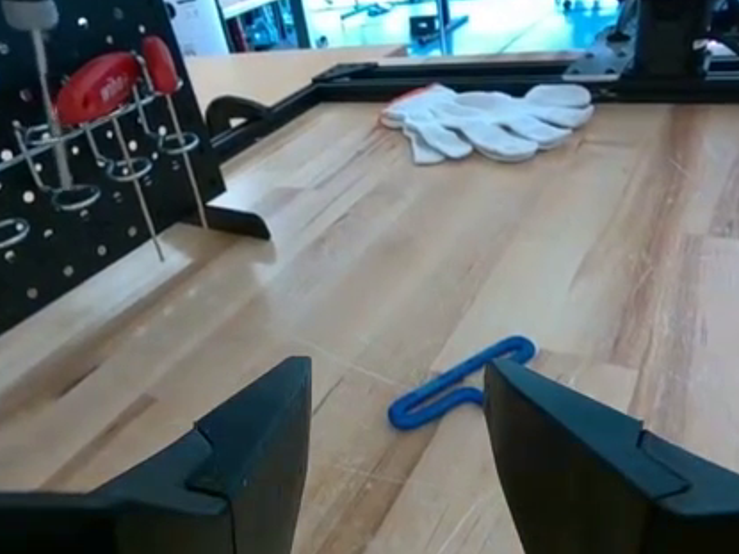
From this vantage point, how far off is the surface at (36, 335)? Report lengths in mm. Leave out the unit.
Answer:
359
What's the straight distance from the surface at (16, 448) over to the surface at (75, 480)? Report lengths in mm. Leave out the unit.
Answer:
48
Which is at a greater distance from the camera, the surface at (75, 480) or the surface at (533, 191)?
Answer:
surface at (533, 191)
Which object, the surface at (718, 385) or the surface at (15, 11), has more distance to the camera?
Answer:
surface at (15, 11)
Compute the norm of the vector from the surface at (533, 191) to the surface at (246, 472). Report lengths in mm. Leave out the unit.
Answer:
385
